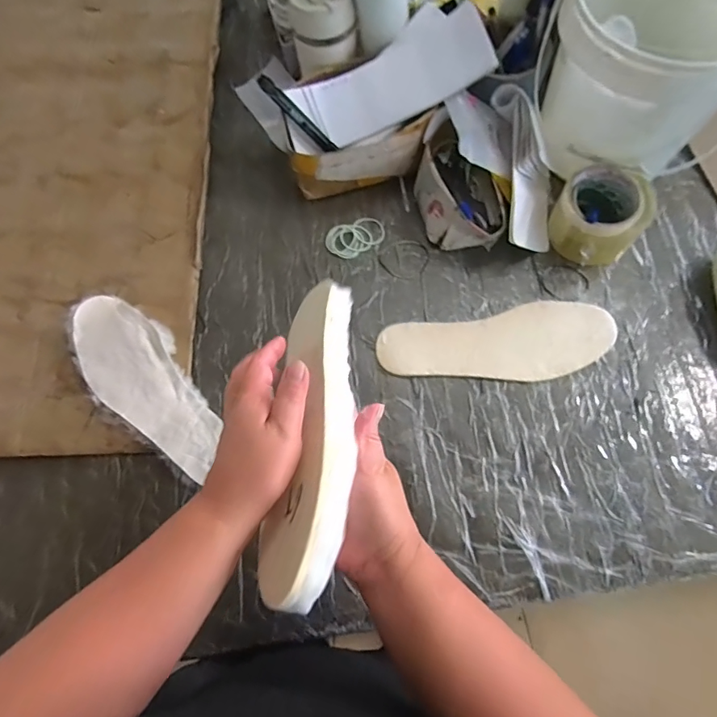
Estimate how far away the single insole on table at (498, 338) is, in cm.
55.1
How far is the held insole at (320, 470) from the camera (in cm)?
37.2
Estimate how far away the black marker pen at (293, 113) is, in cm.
56.6
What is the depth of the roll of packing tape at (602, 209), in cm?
55.6
